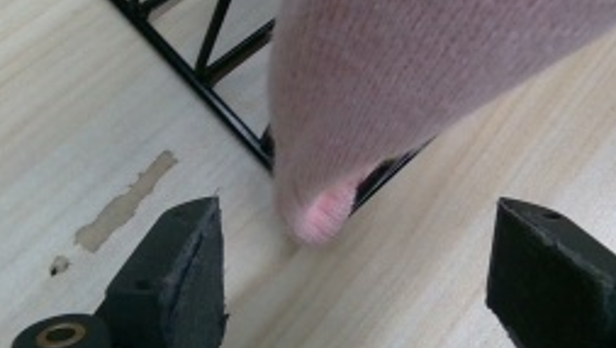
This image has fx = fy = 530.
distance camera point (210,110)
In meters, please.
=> about 0.172 meters
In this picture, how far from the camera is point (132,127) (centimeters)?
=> about 16.8 centimeters
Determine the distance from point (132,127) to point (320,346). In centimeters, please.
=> about 9.0 centimeters
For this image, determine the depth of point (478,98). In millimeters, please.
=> about 84 millimeters
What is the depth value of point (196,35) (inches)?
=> about 7.1 inches
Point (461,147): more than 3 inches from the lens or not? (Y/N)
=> Y
